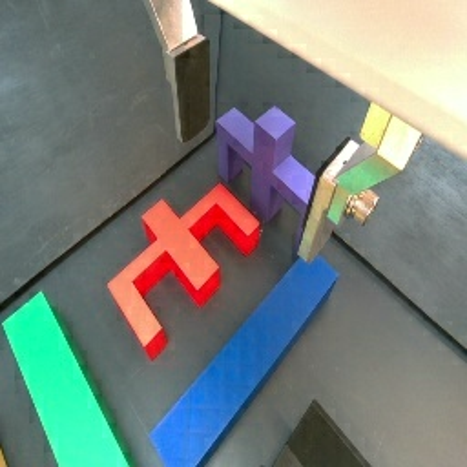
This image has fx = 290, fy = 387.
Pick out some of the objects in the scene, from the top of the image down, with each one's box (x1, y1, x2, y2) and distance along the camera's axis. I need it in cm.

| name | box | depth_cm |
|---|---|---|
| purple trident-shaped block | [217, 108, 314, 224] | 29.6 |
| red trident-shaped block | [108, 184, 259, 359] | 30.8 |
| blue rectangular block | [150, 257, 337, 467] | 22.4 |
| green rectangular block | [4, 294, 130, 467] | 21.9 |

